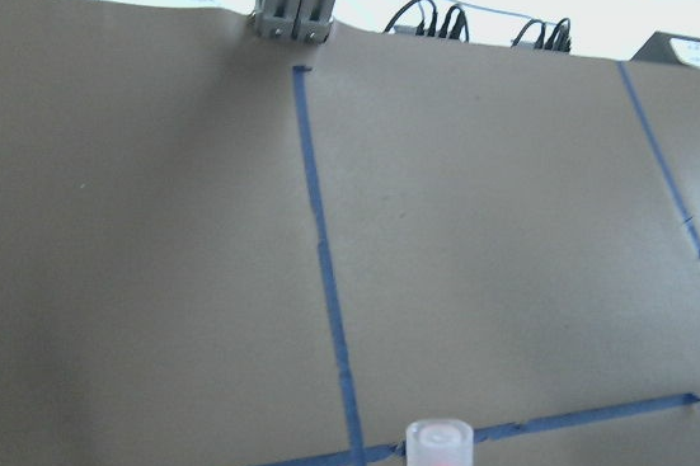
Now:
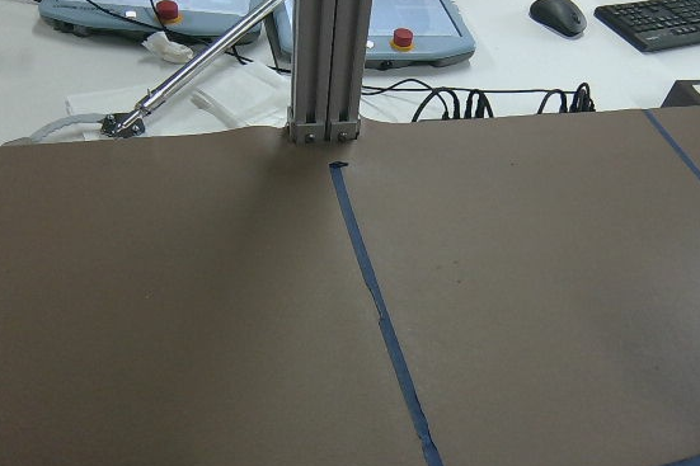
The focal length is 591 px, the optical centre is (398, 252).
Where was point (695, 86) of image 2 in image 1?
[672, 41]
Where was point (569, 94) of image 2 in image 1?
[549, 26]
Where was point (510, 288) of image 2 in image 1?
[449, 230]
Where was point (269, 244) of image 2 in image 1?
[217, 147]
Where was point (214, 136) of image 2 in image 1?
[172, 12]
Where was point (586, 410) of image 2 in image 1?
[495, 357]
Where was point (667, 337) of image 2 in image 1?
[583, 298]
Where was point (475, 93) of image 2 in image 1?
[456, 8]
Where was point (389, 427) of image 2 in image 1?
[312, 351]
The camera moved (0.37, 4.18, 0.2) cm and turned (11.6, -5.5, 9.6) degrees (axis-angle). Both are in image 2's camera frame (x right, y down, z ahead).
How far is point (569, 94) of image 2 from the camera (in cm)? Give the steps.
In image 1: (549, 26)
Lens distortion: small
Corrected for the turn = (549, 26) rotated by (-11.6, 5.5, -9.6) degrees = (571, 125)
Shift in y = 125 − 94 = 31 px
Pixels from centre = 125 − 252 = -127 px
Depth = (focal length × move down − pixels from centre × move ahead) / shift = (591 × 4.18 − (-127) × 0.2) / 31 = (2470.38 − (-25.4)) / 31 = 2495.78 / 31 = 80.5 cm
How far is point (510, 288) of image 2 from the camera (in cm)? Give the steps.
In image 1: (449, 230)
Lens distortion: small
Corrected for the turn = (449, 230) rotated by (-11.6, 5.5, -9.6) degrees = (513, 337)
Shift in y = 337 − 288 = 49 px
Pixels from centre = 337 − 252 = 85 px
Depth = (focal length × move down − pixels from centre × move ahead) / shift = (591 × 4.18 − 85 × 0.2) / 49 = (2470.38 − 17) / 49 = 2453.38 / 49 = 50.1 cm
